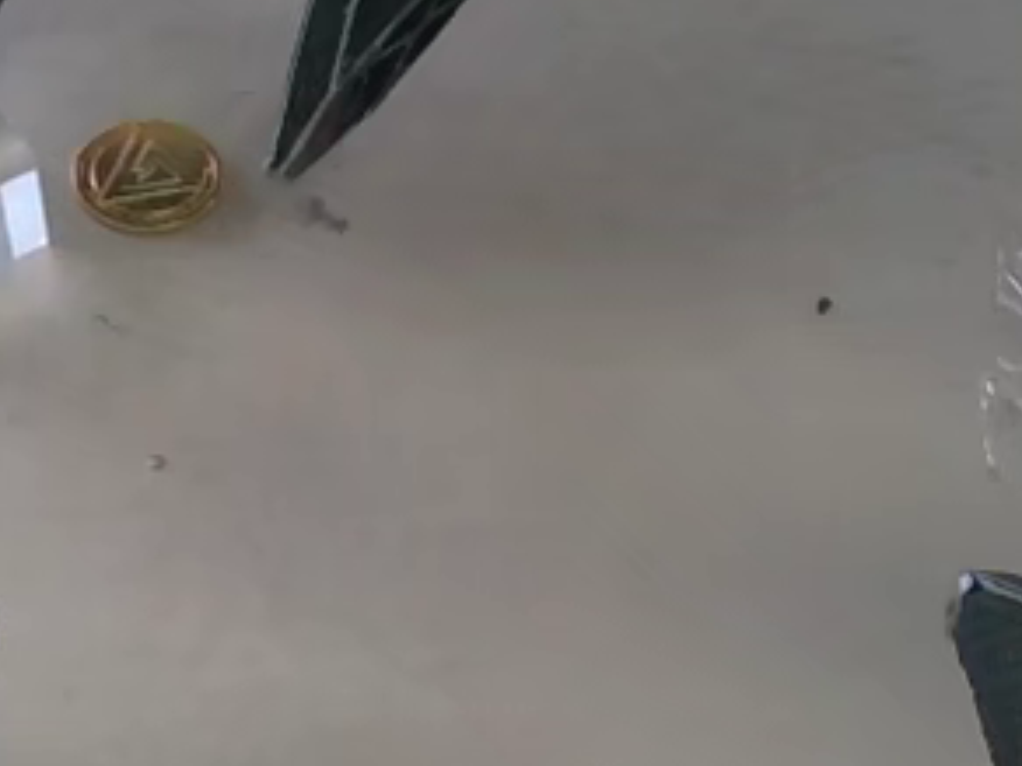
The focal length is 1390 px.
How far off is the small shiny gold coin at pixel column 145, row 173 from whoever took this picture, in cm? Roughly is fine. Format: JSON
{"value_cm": 21}
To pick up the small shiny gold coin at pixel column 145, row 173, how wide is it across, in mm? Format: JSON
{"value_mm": 22}
